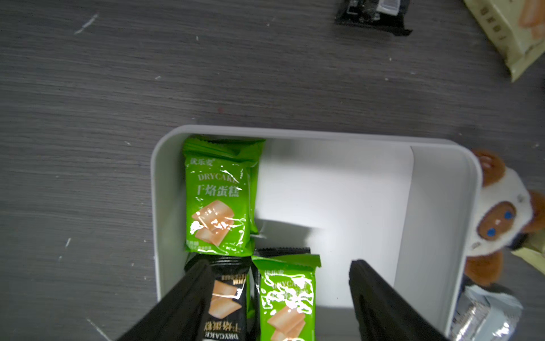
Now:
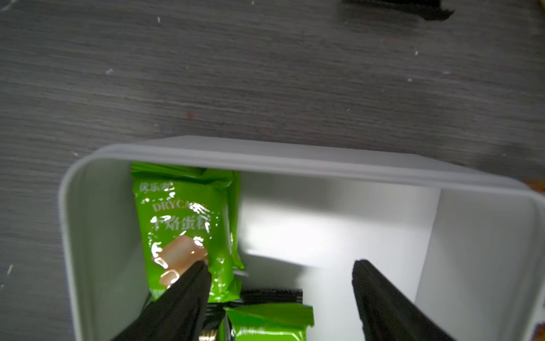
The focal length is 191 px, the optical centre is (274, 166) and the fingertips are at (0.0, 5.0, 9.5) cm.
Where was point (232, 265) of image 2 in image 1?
[250, 230]
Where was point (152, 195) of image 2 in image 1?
[199, 167]
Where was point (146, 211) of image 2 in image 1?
[192, 180]
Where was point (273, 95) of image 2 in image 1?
[284, 92]
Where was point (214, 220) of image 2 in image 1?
[241, 190]
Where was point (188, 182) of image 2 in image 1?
[226, 160]
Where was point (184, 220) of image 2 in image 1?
[219, 188]
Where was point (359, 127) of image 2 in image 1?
[350, 116]
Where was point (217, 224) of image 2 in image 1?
[243, 193]
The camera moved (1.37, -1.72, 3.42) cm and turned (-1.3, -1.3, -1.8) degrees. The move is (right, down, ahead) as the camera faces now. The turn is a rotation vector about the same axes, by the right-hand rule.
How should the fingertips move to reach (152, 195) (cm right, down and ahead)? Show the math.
In image 1: (199, 167)
Lens distortion: small
Corrected for the turn = (199, 167) rotated by (1.3, 1.3, 1.8) degrees = (204, 160)
Disparity in x = 204 - 152 = 52 px
Pixels from centre = 204 - 274 = -70 px
Depth = (focal length * move right - pixels from centre * move ahead) / disparity = (191 * 1.37 - (-70) * 3.42) / 52 = (261.67 - (-239.4)) / 52 = 501.07 / 52 = 9.6 cm
Right of the camera = (x - centre x) * depth / focal length = (152 - 274) * 9.6 / 191 = -6.1 cm
Down from the camera = (y - centre y) * depth / focal length = (195 - 166) * 9.6 / 191 = 1.5 cm
Offset = (right, down, depth) - fingertips = (-6.1, 1.5, 9.6) - (0.0, 5.0, 9.5) = (-6.1, -3.5, 0.1) cm
Between the fingers? no
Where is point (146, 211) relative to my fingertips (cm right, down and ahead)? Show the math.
In image 1: (192, 180)
Lens distortion: small
Corrected for the turn = (192, 180) rotated by (1.3, 1.3, 1.8) degrees = (197, 173)
Disparity in x = 197 - 146 = 51 px
Pixels from centre = 197 - 274 = -77 px
Depth = (focal length * move right - pixels from centre * move ahead) / disparity = (191 * 1.37 - (-77) * 3.42) / 51 = (261.67 - (-263.34)) / 51 = 525.01 / 51 = 10.3 cm
Right of the camera = (x - centre x) * depth / focal length = (146 - 274) * 10.3 / 191 = -6.9 cm
Down from the camera = (y - centre y) * depth / focal length = (211 - 166) * 10.3 / 191 = 2.4 cm
Offset = (right, down, depth) - fingertips = (-6.9, 2.4, 10.3) - (0.0, 5.0, 9.5) = (-6.9, -2.6, 0.8) cm
Between the fingers? no
